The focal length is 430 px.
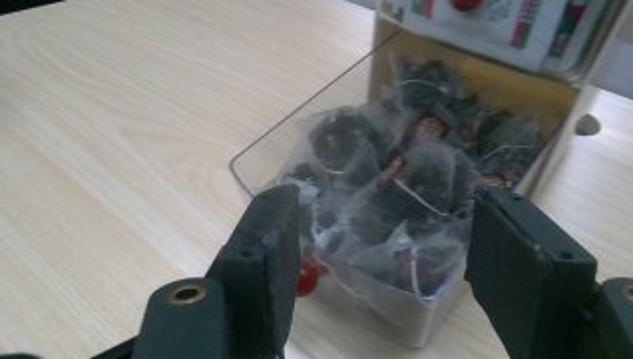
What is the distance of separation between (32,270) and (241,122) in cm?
17.2

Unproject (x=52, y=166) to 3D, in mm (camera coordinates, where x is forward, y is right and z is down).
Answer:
(308, -180, -9)

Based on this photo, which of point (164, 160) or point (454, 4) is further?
point (164, 160)

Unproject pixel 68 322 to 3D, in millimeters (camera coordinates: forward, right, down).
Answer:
(221, -123, 71)

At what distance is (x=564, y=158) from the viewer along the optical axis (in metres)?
0.328

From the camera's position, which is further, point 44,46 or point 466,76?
point 44,46

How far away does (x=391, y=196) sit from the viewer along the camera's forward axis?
21.2cm

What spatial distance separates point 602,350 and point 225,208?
24.1 cm

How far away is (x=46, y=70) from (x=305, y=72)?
233 mm

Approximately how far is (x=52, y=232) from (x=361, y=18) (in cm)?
40.2

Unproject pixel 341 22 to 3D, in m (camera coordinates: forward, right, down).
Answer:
(0.510, 0.030, -0.184)

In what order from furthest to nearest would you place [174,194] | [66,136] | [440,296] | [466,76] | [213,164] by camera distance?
[66,136] → [213,164] → [174,194] → [466,76] → [440,296]

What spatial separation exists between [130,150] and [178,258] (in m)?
0.112

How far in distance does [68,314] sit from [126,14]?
15.26 inches

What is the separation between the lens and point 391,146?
0.782 feet

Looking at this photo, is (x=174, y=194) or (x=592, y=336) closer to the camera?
(x=592, y=336)

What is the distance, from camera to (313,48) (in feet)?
1.499

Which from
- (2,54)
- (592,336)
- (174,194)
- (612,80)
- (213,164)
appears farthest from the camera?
(612,80)

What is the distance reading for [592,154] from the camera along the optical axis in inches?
13.15

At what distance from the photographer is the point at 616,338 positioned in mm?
57

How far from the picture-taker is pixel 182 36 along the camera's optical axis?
466mm

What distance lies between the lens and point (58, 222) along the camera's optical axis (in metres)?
0.270

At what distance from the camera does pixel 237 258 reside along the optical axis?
0.073m
